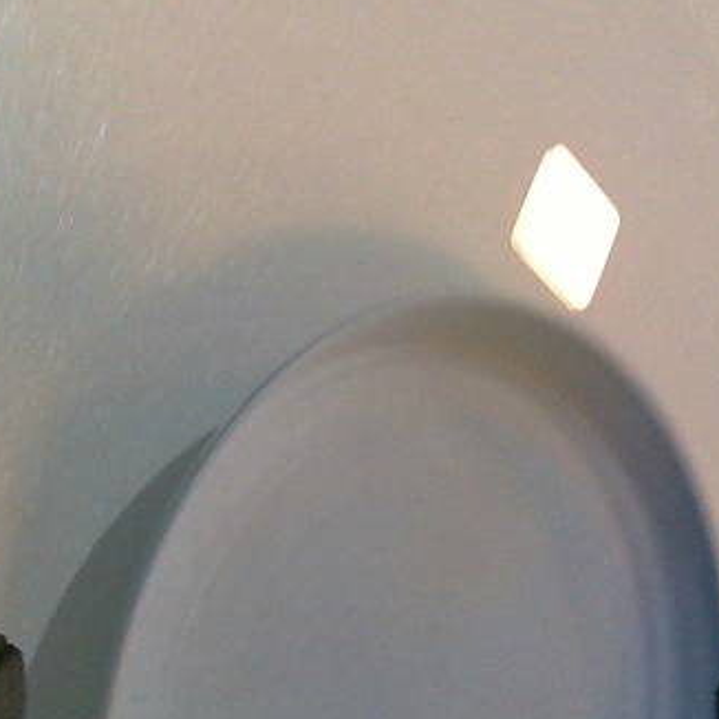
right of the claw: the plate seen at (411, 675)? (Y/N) Y
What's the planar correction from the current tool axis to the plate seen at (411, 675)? right by 2.1cm; down by 7.3cm
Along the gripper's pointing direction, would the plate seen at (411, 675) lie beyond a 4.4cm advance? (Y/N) Y
